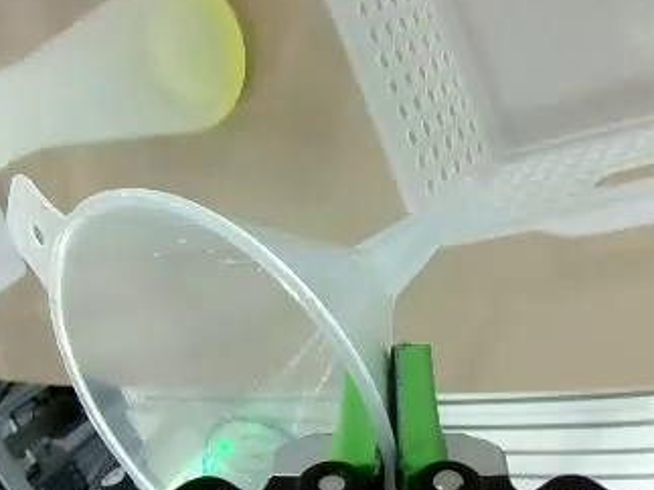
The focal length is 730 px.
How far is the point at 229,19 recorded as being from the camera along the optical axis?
1.411ft

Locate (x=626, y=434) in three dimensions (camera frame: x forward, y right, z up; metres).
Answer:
(0.564, 0.248, -0.162)

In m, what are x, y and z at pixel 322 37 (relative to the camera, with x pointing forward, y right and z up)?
(0.400, -0.003, 0.116)

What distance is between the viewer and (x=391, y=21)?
0.32 meters

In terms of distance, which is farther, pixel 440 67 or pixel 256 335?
pixel 440 67

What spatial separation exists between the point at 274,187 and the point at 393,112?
6.81 inches

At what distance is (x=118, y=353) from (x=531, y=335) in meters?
0.28

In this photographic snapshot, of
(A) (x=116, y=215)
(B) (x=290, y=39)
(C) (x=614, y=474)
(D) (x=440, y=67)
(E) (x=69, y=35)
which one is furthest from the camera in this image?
(C) (x=614, y=474)

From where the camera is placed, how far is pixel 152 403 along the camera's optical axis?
7.21 inches

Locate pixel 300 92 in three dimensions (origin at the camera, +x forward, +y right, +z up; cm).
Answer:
(42.5, -1.6, 9.0)

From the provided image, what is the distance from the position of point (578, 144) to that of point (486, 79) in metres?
0.06

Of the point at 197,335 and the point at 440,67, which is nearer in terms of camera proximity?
the point at 197,335

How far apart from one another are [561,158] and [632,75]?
2.07 inches

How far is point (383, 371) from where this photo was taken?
130 mm

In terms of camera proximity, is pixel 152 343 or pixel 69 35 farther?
pixel 69 35

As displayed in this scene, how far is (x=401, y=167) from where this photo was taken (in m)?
0.32

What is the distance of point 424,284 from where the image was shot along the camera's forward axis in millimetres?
433

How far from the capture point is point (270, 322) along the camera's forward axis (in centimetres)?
18.3

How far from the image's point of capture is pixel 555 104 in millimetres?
338

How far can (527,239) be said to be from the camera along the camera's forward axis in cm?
38.2

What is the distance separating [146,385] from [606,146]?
0.24 meters

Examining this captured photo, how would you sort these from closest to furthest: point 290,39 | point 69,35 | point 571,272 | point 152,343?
point 152,343, point 571,272, point 290,39, point 69,35

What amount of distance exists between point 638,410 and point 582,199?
1.115ft
